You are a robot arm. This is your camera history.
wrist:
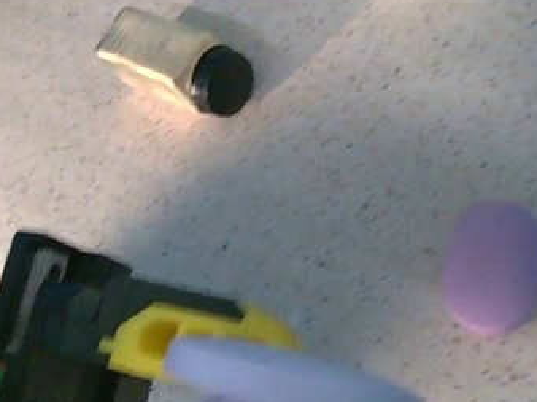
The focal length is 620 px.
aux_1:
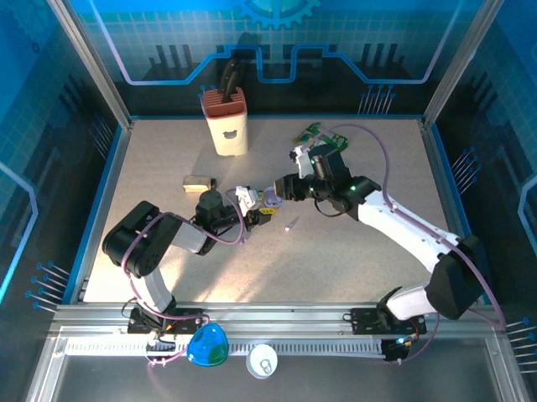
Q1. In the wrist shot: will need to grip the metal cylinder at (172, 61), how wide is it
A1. Just about 4.6 centimeters.

